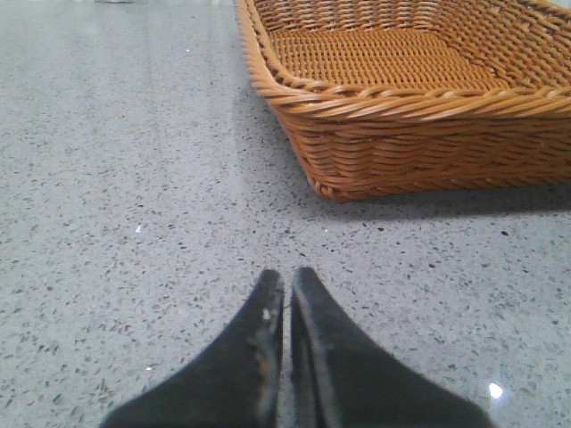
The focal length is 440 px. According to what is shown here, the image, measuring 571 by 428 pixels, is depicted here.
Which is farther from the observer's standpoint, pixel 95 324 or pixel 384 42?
pixel 384 42

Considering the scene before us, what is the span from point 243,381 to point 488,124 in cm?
15.8

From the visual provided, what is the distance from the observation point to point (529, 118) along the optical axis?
0.18 meters

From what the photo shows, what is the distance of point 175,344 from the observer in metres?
0.15

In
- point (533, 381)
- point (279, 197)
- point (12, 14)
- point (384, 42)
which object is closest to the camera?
point (533, 381)

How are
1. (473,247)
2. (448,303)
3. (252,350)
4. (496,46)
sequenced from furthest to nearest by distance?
(496,46), (473,247), (448,303), (252,350)

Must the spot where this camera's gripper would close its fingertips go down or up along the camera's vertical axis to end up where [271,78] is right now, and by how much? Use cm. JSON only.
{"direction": "up", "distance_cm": 8.1}

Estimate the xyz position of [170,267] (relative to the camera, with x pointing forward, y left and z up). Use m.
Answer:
(0.185, 0.048, -0.030)

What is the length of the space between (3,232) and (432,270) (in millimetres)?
190

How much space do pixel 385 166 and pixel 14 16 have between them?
488 millimetres

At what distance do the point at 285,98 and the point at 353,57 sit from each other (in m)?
0.24

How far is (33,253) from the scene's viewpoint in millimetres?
189

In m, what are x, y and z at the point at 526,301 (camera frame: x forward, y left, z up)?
(0.177, -0.096, -0.042)

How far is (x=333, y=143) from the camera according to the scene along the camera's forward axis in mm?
190

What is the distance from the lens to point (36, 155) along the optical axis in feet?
0.83

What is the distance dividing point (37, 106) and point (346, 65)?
0.774 feet

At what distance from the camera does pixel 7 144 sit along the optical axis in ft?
0.86

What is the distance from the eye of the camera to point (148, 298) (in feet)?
0.56

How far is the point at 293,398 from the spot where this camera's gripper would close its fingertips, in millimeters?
40

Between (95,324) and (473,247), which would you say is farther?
(473,247)

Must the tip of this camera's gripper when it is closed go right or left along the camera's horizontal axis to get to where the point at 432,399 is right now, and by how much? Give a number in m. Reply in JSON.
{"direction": "right", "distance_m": 0.019}

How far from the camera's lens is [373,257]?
19.4cm

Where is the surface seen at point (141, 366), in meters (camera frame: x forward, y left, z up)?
(0.147, 0.048, -0.057)

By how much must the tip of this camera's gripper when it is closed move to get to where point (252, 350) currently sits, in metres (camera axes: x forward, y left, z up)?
(-0.045, 0.005, 0.008)

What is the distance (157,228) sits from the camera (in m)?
0.20

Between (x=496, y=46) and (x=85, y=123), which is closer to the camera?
(x=85, y=123)

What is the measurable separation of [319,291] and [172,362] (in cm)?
7.8
